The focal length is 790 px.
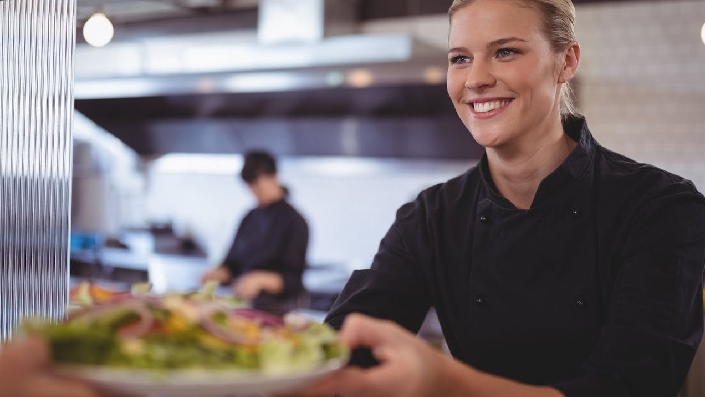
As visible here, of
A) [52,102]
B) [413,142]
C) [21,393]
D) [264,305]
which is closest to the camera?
[21,393]

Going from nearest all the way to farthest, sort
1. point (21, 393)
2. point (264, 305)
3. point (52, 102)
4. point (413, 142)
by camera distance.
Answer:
1. point (21, 393)
2. point (52, 102)
3. point (264, 305)
4. point (413, 142)

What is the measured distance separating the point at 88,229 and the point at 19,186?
6.36 meters

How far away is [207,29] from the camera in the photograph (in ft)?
20.2

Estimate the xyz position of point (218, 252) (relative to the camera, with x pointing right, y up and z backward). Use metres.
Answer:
(-1.10, -0.44, -6.46)

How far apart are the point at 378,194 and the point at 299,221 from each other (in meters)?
1.31

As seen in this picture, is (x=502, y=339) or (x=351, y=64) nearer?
(x=502, y=339)

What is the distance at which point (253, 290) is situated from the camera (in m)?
4.32

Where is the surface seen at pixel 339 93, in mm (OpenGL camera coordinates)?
(-86, 693, -5238)

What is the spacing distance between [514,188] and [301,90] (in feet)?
12.7

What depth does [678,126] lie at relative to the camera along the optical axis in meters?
4.67

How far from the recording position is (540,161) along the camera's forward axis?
5.15 feet

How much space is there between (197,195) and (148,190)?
0.59 metres

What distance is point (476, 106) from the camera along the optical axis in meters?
1.50

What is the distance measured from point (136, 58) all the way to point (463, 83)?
5454 mm

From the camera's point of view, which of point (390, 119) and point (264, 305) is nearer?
point (264, 305)

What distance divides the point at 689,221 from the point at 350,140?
4.23 meters

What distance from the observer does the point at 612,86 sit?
4858 mm

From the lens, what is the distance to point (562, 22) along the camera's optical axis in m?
1.53

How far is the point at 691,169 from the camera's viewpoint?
15.1 feet

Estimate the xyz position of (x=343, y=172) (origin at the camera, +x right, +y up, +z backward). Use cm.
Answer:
(-7, 19, -568)

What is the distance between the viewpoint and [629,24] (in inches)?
189

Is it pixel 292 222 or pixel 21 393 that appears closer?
pixel 21 393
